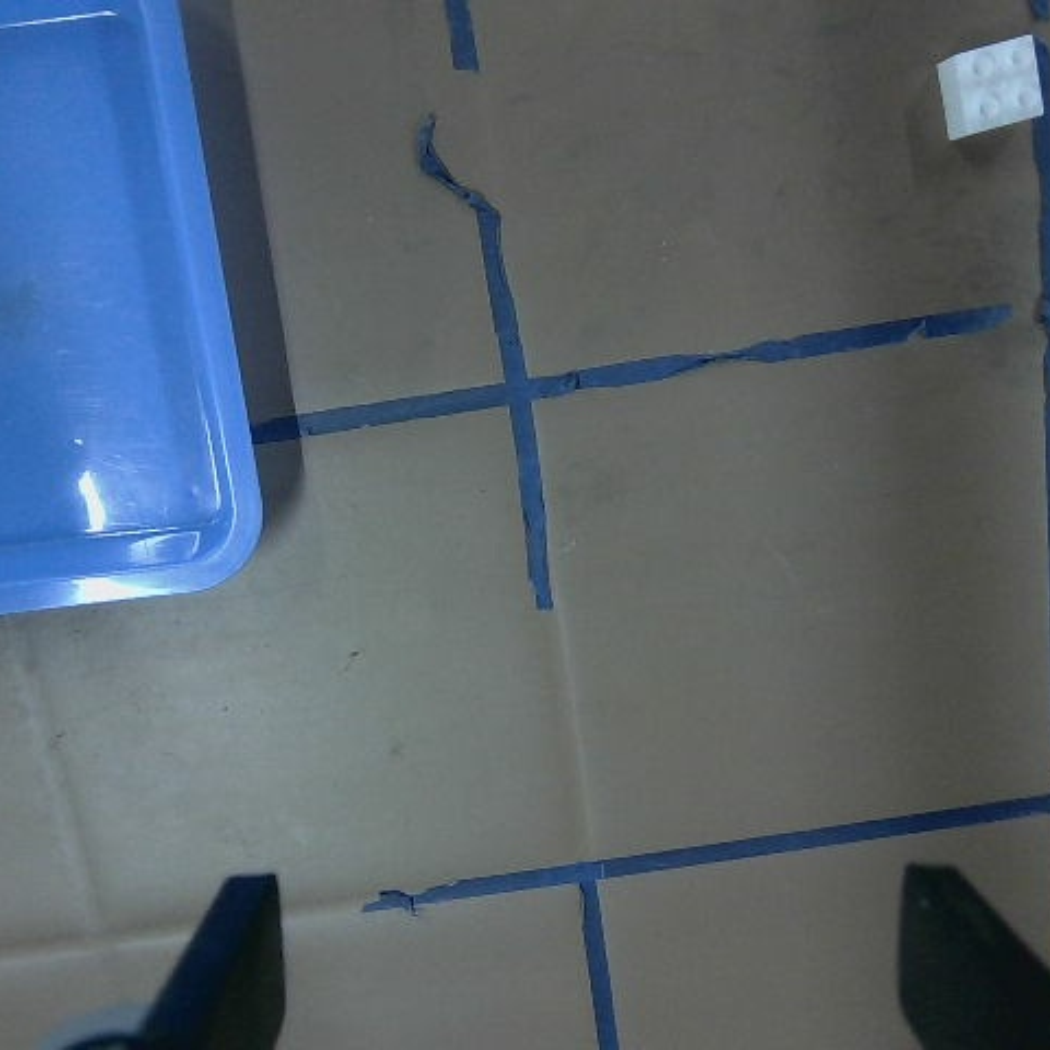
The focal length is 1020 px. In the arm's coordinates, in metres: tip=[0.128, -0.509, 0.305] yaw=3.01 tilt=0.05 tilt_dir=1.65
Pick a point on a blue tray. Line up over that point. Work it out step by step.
Blue tray: pixel (27, 416)
Where the gripper would land: (530, 545)
Error right in the image ≈ -0.221 m
Error up in the image ≈ 0.064 m
Image right, in the arm's axes = (cos(yaw), sin(yaw)) = (cos(3.01), sin(3.01)) = (-0.991, 0.131)
Image up, in the arm's axes = (-sin(yaw), cos(yaw)) = (-0.131, -0.991)
Move = error right × image right + error up × image up = -0.221 × (-0.991, 0.131) + 0.064 × (-0.131, -0.991) = (0.211, -0.092) m
Target = tip + move = (0.128, -0.509) + (0.211, -0.092) = (0.339, -0.601) m
Distance to move = √(0.211² + (-0.092)²) = 0.230 m
Lined up before the move (within 0.02 m)? 0.230 ≥ 0.02, so no
